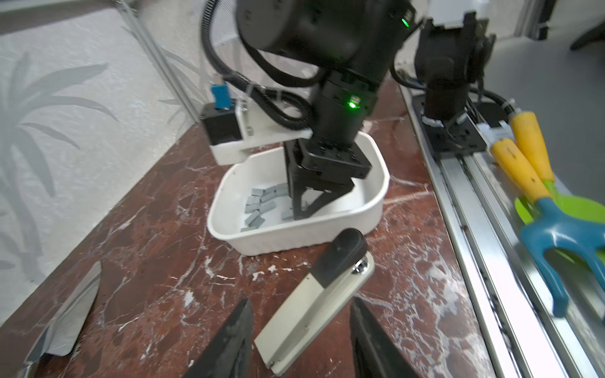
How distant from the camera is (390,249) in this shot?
0.260 meters

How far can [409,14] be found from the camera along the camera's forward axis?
0.488 ft

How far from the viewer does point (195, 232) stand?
383mm

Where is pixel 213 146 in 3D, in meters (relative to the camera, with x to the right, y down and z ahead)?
(-0.076, -0.034, 0.184)

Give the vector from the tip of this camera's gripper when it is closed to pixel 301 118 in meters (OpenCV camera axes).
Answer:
(0.000, -0.107, 0.090)

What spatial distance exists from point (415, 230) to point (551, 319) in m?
0.124

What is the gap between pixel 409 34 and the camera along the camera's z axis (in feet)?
0.521

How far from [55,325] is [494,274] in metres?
0.556

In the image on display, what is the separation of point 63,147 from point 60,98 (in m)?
0.108

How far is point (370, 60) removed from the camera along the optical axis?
15.9cm

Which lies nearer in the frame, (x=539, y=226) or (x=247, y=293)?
(x=539, y=226)

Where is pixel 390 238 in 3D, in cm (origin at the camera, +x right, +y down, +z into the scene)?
(11.3, 6.1, 27.0)

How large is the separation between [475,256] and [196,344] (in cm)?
33.2

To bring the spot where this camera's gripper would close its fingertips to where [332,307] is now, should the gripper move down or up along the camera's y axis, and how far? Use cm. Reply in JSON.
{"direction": "down", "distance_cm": 7.2}

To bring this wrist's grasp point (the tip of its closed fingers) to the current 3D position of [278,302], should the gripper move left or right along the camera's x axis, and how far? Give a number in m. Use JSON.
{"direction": "left", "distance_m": 0.027}

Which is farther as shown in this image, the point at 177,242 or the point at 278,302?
the point at 177,242

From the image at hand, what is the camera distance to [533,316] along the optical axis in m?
0.185

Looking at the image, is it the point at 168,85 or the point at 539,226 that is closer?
the point at 539,226

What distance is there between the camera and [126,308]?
0.312 m

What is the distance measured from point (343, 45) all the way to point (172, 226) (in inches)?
16.76

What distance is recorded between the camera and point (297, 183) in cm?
20.3

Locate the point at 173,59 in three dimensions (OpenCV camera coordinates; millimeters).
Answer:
(-435, -411, 722)

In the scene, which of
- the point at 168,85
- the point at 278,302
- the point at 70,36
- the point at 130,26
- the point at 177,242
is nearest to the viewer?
the point at 278,302

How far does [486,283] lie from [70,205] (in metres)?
0.777

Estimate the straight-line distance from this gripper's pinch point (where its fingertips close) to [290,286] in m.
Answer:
0.183

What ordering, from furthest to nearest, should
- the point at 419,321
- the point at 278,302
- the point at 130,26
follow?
the point at 130,26 > the point at 278,302 > the point at 419,321

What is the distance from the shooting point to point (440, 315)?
203 mm
